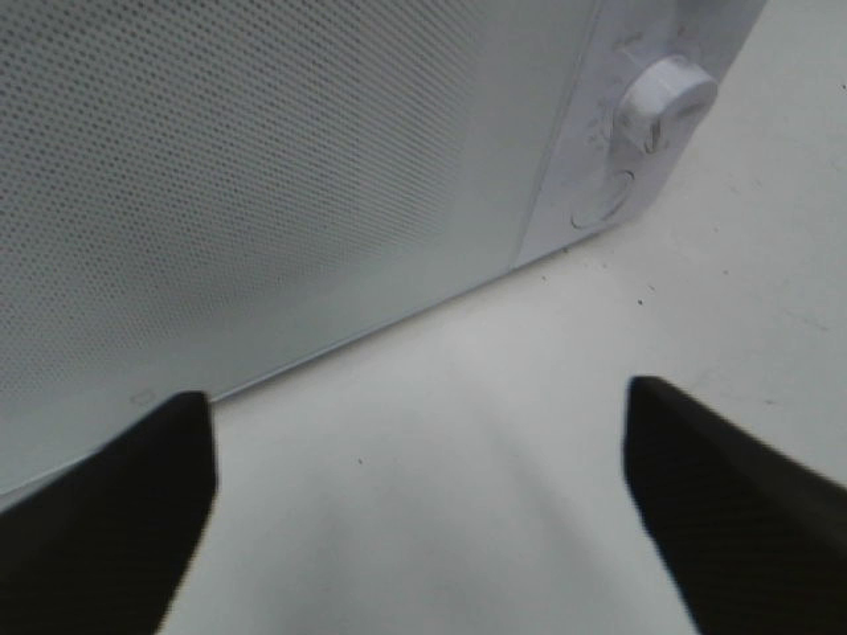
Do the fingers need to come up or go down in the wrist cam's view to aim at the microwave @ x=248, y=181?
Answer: Up.
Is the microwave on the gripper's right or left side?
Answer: Left.
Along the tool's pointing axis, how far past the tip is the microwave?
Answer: 86 millimeters.
